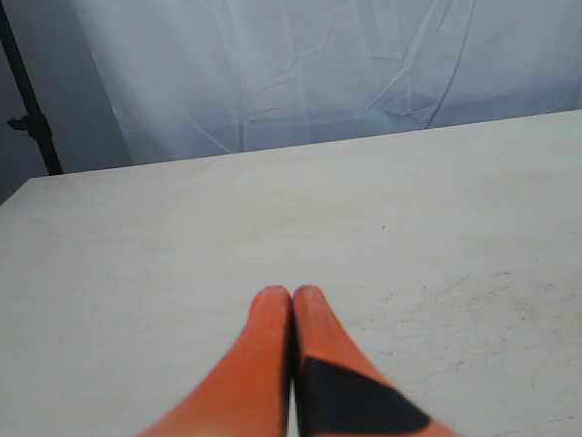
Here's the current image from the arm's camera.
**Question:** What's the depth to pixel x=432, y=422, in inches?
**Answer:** That's 2.6 inches.

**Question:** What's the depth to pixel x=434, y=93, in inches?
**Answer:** That's 27.5 inches.

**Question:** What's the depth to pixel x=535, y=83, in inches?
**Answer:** That's 27.2 inches.

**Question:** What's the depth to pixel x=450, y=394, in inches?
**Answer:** That's 12.4 inches.

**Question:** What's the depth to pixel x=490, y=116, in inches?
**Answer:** That's 28.3 inches.

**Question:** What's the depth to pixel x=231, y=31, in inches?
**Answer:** That's 26.0 inches.

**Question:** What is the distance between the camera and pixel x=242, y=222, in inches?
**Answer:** Close to 20.5 inches.

